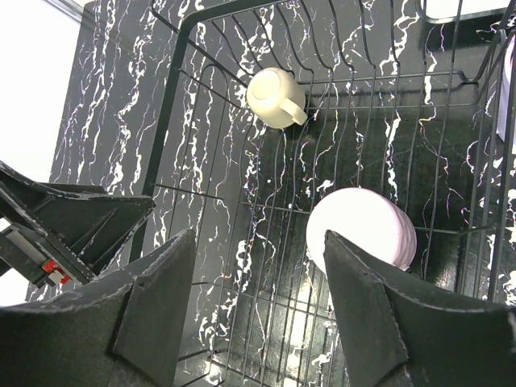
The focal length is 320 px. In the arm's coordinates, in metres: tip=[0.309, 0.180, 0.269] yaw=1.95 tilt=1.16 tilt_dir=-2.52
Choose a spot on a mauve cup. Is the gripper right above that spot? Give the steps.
Mauve cup: at (363, 230)
Where the gripper would land: (366, 256)
Error right in the image ≈ 0.021 m
Error up in the image ≈ 0.017 m
Image right, in the arm's axes = (cos(yaw), sin(yaw)) = (cos(1.95), sin(1.95)) = (-0.370, 0.929)
Image up, in the arm's axes = (-sin(yaw), cos(yaw)) = (-0.929, -0.370)
Move = error right × image right + error up × image up = 0.021 × (-0.370, 0.929) + 0.017 × (-0.929, -0.370) = (-0.024, 0.013) m
New position = tip + move = (0.309, 0.180) + (-0.024, 0.013) = (0.285, 0.193) m
Length of the move = √((-0.024)² + 0.013²) = 0.027 m
Lined up (within 0.02 m)? 0.027 ≥ 0.02, so no
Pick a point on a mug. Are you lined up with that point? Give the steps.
Mug: at (274, 97)
Where the gripper would land: (366, 256)
Error right in the image ≈ -0.072 m
Error up in the image ≈ 0.182 m
Image right, in the arm's axes = (cos(yaw), sin(yaw)) = (cos(1.95), sin(1.95)) = (-0.370, 0.929)
Image up, in the arm's axes = (-sin(yaw), cos(yaw)) = (-0.929, -0.370)
Move = error right × image right + error up × image up = -0.072 × (-0.370, 0.929) + 0.182 × (-0.929, -0.370) = (-0.142, -0.134) m
New position = tip + move = (0.309, 0.180) + (-0.142, -0.134) = (0.167, 0.046) m
Length of the move = √((-0.142)² + (-0.134)²) = 0.195 m
Lined up (within 0.02 m)? 0.195 ≥ 0.02, so no
